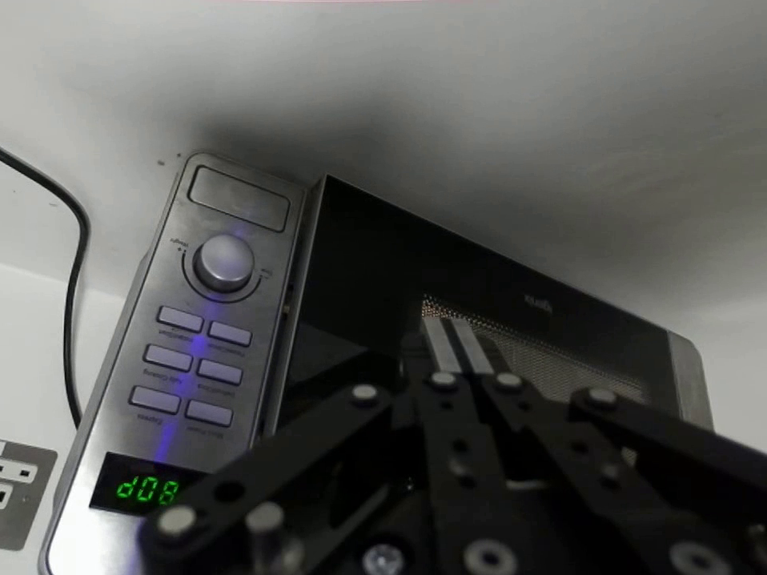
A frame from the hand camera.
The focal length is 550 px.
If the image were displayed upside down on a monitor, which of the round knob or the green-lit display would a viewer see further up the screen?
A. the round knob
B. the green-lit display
B. the green-lit display
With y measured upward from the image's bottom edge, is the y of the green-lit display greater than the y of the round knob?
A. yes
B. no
B. no
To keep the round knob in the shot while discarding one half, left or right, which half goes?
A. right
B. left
A. right
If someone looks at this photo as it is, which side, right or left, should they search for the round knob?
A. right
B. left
B. left
